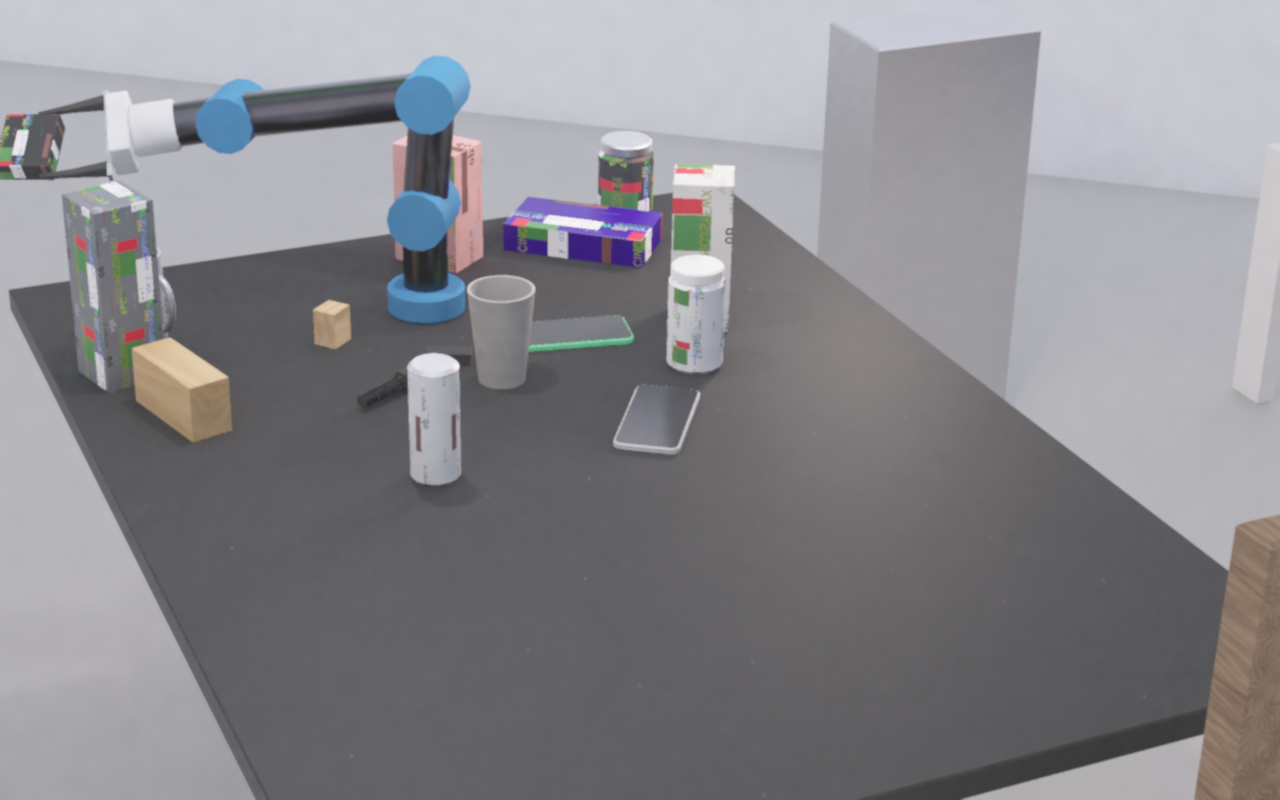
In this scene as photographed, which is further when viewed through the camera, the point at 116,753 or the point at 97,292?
the point at 116,753

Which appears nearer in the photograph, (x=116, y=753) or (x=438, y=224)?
(x=438, y=224)

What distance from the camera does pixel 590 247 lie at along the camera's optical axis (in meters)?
2.989

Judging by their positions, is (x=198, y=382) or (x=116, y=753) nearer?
(x=198, y=382)

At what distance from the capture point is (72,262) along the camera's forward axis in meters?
2.607

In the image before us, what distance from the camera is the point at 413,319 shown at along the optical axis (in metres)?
2.807

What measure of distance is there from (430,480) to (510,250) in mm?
652

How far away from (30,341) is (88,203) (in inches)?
11.66

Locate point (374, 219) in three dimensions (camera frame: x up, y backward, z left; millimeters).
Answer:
(414, -5321, 609)

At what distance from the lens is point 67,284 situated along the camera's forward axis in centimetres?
290.1

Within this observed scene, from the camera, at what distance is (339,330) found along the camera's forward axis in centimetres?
274.1

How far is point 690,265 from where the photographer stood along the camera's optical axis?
2.666 metres

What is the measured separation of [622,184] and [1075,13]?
8.859 ft

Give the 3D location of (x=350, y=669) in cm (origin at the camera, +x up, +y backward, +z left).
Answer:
(-24.7, -212.6, 26.5)

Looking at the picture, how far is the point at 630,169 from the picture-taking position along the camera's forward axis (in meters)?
3.059

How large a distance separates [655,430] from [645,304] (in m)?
0.361

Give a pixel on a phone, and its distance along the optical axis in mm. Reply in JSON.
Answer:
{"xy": [657, 419], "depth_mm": 2577}

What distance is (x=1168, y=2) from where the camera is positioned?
540.6 cm

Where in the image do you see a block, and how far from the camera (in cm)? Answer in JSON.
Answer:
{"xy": [182, 389], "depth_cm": 250.7}
